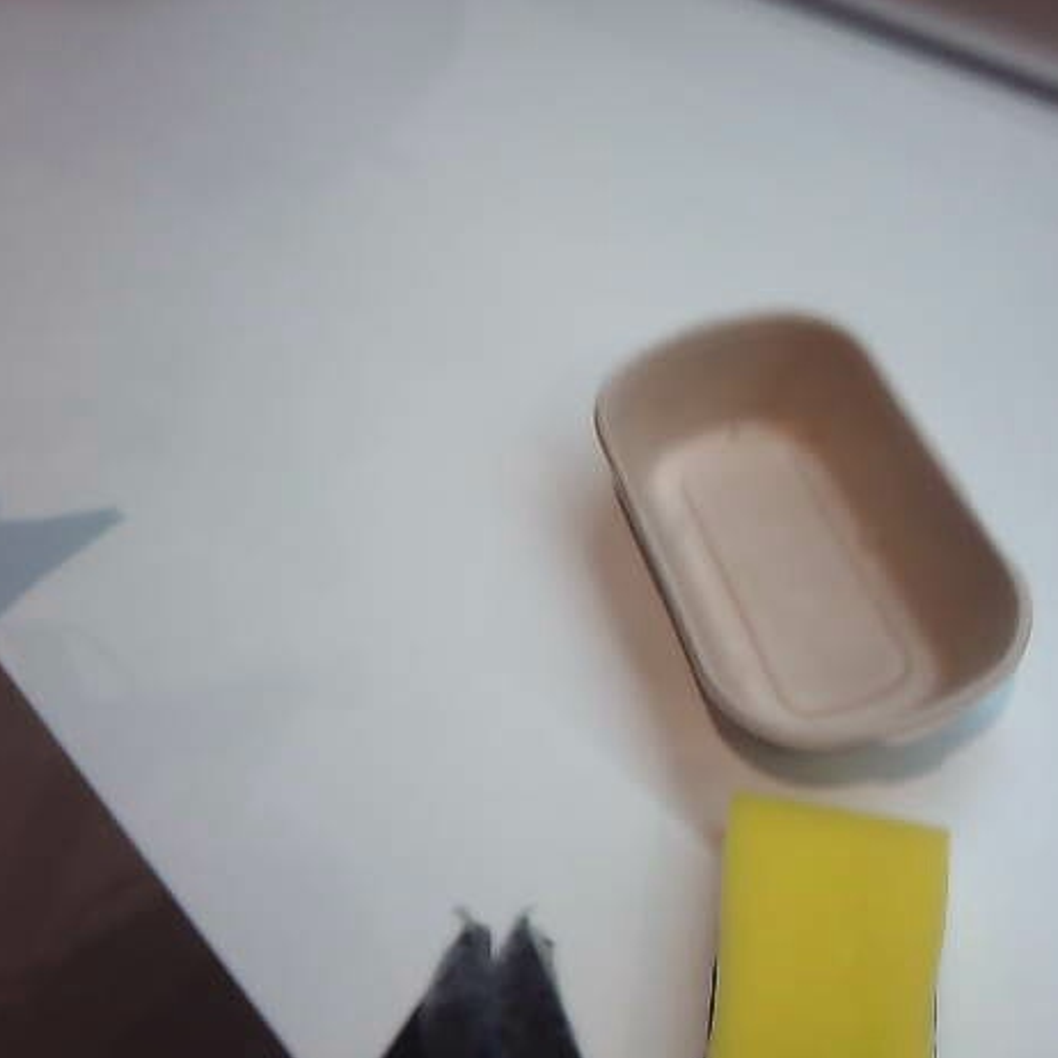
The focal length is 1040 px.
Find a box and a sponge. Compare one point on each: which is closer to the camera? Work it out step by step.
Box: pixel (818, 534), depth ~ 41.6 cm
Sponge: pixel (827, 949), depth ~ 30.2 cm
Compare the depths: 30.2 < 41.6
Closer to the camera: sponge
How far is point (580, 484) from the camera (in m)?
0.452
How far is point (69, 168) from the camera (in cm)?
65.7
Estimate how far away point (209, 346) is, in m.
0.541
